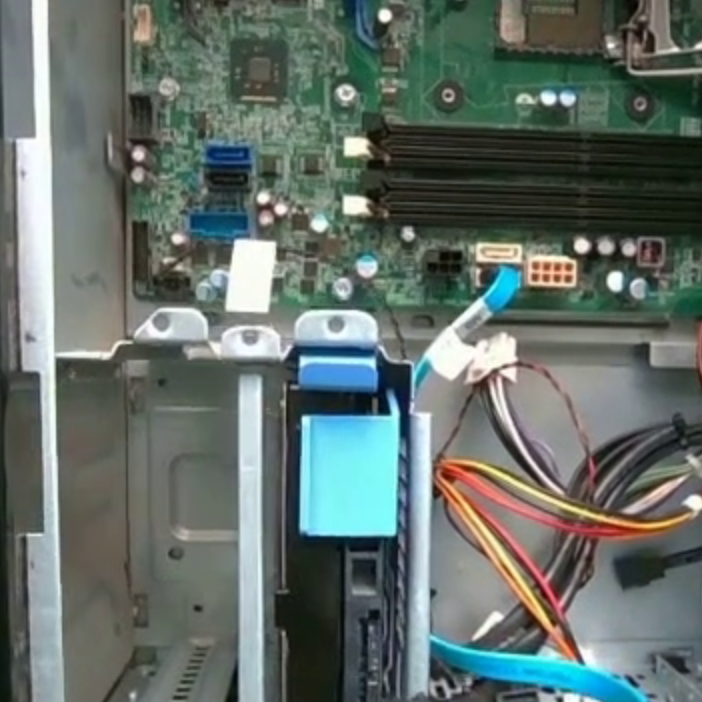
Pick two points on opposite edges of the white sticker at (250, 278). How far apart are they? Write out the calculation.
True size ≈ 2.4 cm
Endpoints: (246, 313), (256, 239)
Size in pixels = √((256 - 246)² + (313 - 239)²) = 75 px
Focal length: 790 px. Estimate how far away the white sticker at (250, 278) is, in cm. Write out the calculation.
Distance = focal length × true size / size in pixels = 790 × 2.4 / 75 = 25.3 cm
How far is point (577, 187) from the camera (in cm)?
30.1
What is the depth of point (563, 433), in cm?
33.1
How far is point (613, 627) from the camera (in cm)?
34.3
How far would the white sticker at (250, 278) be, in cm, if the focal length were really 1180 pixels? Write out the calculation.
Distance = focal length × true size / size in pixels = 1180 × 2.4 / 75 = 37.8 cm
